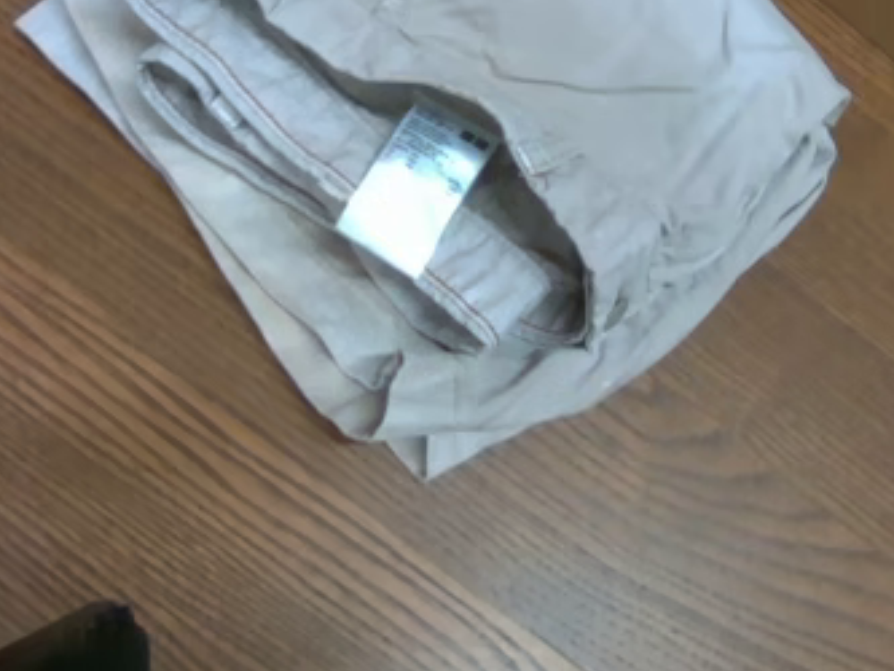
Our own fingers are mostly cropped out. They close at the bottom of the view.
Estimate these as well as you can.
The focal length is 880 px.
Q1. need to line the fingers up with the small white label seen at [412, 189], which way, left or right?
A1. Left

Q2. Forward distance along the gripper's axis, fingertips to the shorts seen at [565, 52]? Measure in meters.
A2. 0.317 m

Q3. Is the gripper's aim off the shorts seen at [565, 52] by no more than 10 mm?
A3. No

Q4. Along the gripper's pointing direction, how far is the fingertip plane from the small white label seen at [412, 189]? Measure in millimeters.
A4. 256 mm

